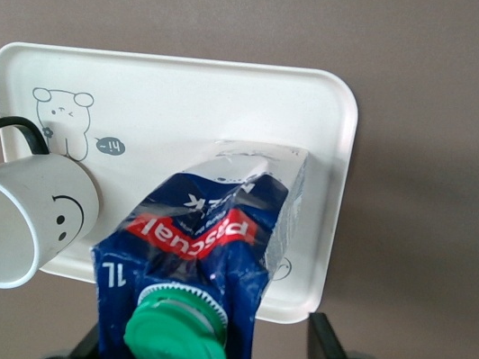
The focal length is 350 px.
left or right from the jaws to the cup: Left.
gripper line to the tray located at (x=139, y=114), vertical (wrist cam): 11.4 cm up.
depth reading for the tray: 29.2 cm.
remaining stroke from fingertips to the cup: 14.3 cm.
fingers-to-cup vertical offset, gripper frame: 1.9 cm up.
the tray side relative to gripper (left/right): Left.
